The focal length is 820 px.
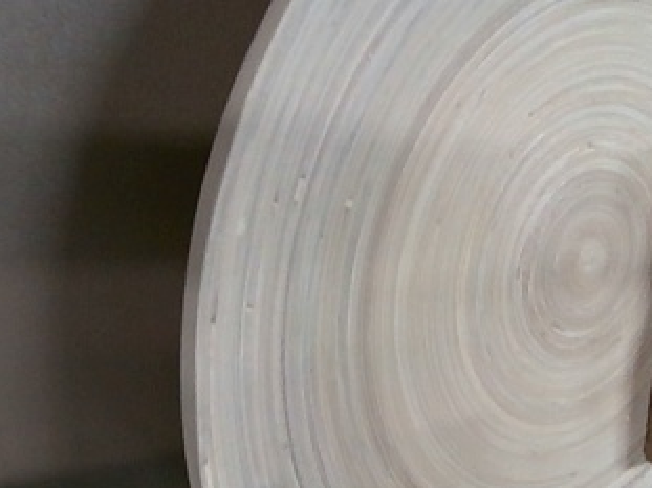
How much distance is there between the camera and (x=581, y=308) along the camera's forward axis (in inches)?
10.47

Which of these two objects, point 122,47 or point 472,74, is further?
point 472,74

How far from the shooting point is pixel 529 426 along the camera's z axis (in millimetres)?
262

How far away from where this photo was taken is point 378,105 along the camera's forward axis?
18.8cm

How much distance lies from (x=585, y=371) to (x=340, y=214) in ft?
0.422

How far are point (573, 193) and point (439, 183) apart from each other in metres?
0.058

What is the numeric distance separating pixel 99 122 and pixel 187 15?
0.032 m

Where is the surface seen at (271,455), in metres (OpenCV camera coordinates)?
(-0.012, 0.048, 0.185)

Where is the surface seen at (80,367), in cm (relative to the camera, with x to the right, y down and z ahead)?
(-5.7, 2.9, 19.2)

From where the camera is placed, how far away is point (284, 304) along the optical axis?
181 mm

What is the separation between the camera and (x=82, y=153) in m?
0.182

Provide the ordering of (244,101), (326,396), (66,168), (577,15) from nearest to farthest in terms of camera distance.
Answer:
(244,101)
(66,168)
(326,396)
(577,15)

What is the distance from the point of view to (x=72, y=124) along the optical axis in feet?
0.589

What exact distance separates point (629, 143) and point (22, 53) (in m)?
0.184

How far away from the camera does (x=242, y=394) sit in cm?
17.3

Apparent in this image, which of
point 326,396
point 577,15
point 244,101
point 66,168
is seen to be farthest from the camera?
point 577,15

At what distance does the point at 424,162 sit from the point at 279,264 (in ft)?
0.180

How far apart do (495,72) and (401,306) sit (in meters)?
0.068

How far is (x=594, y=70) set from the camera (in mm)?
241

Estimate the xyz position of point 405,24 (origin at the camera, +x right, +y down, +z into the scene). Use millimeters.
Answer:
(18, -49, 184)

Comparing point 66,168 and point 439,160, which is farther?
point 439,160

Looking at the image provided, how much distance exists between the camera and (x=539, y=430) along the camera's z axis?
0.265 metres

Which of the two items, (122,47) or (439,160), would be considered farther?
(439,160)
